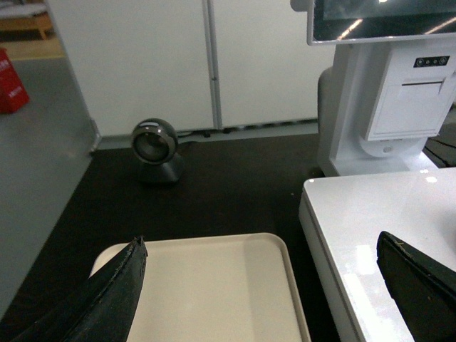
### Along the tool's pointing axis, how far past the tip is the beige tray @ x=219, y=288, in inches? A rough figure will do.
8 inches more.

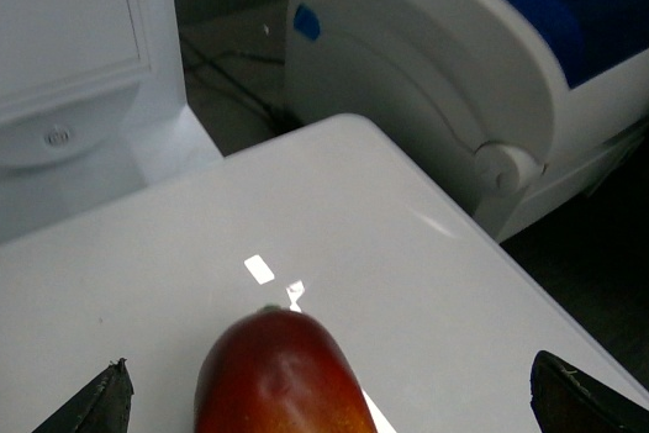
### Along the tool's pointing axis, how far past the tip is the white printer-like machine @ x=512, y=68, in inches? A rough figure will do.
7 inches more.

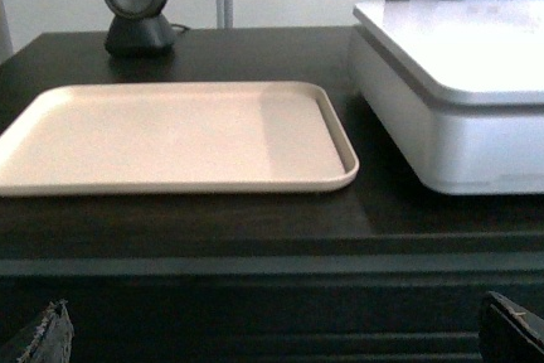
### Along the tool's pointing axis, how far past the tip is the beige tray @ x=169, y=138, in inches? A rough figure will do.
14 inches more.

